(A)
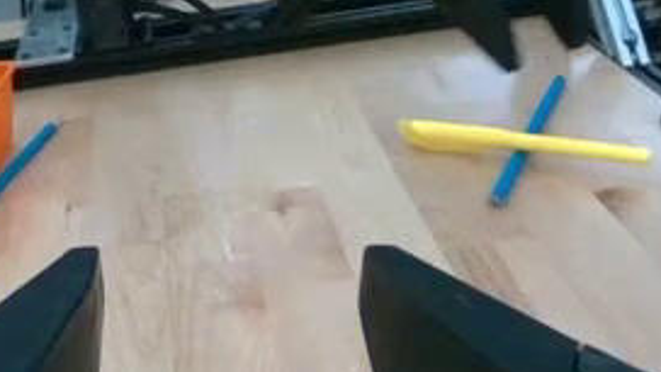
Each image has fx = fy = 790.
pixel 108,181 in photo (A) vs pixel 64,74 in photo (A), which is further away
pixel 64,74 in photo (A)
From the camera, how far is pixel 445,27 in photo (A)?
67.4 centimeters
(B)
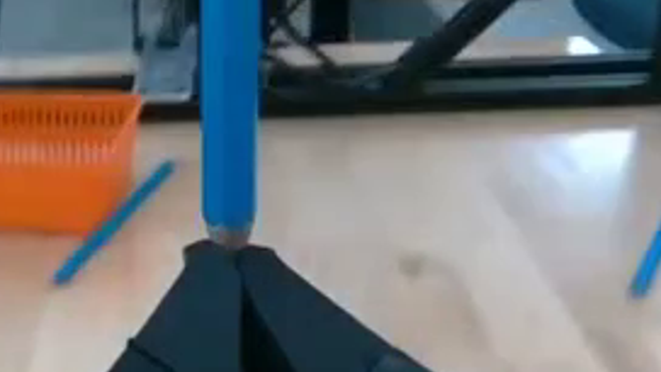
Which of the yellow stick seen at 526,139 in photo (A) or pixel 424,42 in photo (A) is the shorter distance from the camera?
the yellow stick seen at 526,139 in photo (A)
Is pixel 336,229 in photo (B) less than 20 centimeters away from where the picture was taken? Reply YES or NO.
NO
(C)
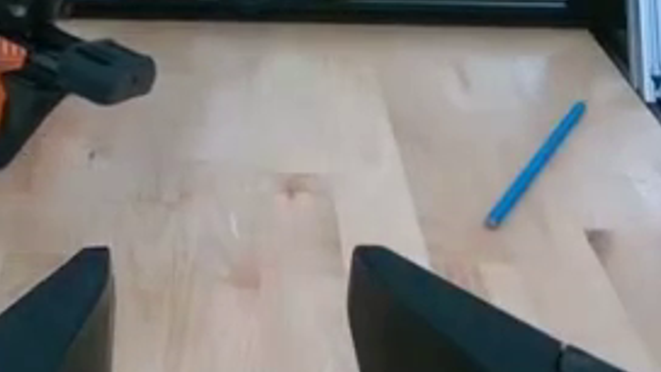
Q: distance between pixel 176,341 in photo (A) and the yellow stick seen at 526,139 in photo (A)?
24.4 centimeters
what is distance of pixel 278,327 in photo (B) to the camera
8.2 centimeters
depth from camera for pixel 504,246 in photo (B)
50.6 centimeters
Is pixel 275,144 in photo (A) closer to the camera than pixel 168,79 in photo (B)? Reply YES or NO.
YES
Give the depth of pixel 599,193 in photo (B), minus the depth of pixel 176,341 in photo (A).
19.6 centimeters
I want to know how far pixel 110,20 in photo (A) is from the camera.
62.7 centimeters
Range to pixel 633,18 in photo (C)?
64.0 centimeters
